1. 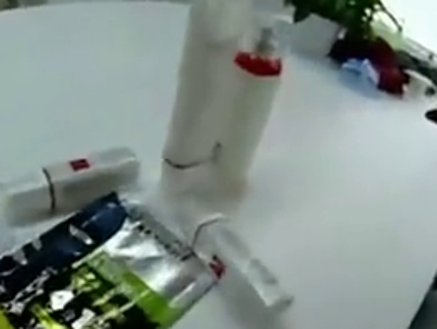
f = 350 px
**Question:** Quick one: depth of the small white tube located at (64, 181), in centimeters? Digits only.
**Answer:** 26.1

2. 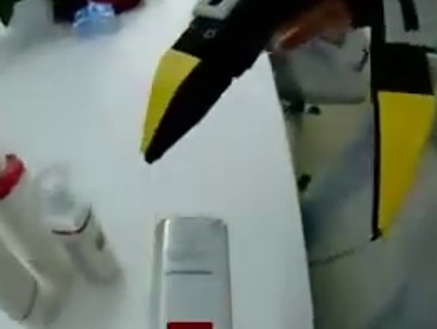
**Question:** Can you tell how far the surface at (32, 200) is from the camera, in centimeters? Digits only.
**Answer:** 24.1

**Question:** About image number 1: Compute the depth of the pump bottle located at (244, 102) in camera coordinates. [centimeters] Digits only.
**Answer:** 30.0

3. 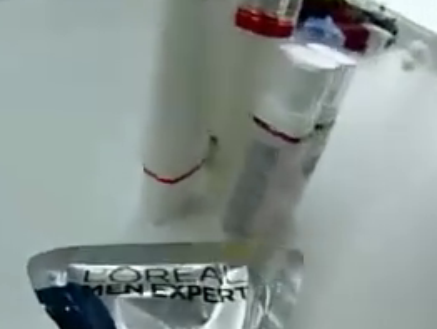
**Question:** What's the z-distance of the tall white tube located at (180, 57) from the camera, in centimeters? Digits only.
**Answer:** 16.3

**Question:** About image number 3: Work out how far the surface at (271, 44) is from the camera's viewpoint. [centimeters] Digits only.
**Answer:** 19.6

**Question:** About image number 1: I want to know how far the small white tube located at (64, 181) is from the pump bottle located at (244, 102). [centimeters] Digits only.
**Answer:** 16.1

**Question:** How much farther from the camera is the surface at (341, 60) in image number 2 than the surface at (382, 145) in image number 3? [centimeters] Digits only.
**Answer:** 92.5

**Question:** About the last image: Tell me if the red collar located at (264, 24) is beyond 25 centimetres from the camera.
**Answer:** No.

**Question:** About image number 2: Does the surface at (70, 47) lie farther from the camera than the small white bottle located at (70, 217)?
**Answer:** Yes.

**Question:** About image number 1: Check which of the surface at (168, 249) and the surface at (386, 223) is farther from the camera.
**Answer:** surface at (386, 223)

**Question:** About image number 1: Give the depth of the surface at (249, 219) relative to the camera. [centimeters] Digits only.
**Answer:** 31.8

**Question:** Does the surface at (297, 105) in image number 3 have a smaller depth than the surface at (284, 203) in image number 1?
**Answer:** Yes.

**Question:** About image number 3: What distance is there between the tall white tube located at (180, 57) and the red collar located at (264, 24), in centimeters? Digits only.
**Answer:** 6.1

